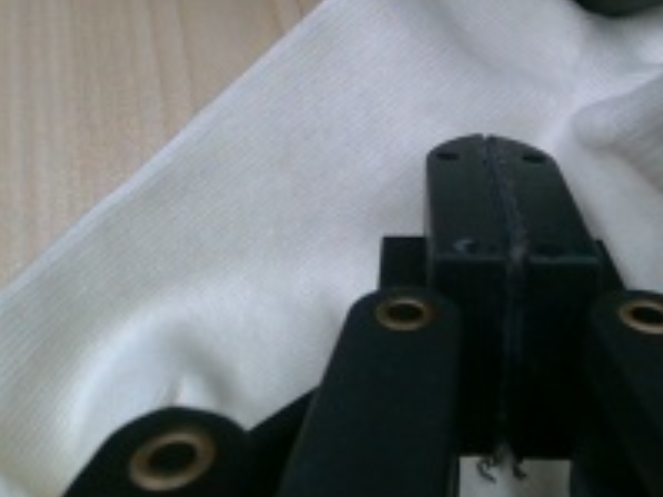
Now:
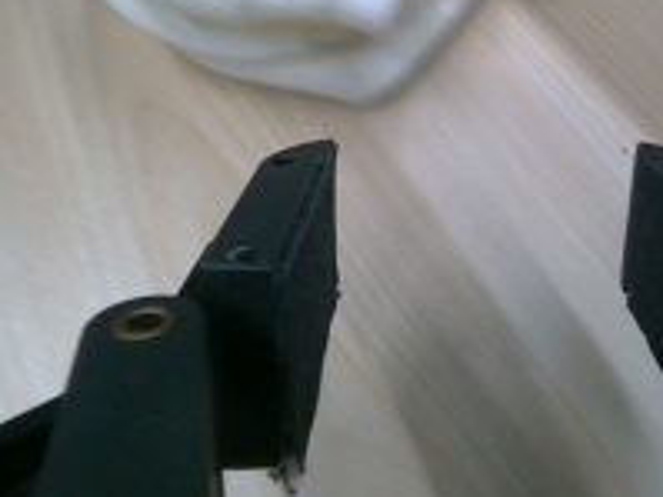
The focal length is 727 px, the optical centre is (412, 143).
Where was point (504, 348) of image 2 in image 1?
out of view
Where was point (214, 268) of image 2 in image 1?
on the gripper
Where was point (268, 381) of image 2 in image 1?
on the gripper
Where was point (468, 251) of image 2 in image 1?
out of view
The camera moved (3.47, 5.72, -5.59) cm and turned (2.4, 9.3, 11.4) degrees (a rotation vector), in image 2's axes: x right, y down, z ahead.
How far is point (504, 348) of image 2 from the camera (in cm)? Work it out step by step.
In image 1: out of view, so can't triangulate
Depth ≈ 12.3 cm
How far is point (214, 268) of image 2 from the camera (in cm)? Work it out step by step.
In image 1: it moves with the camera, so can't triangulate
Depth ≈ 6.8 cm
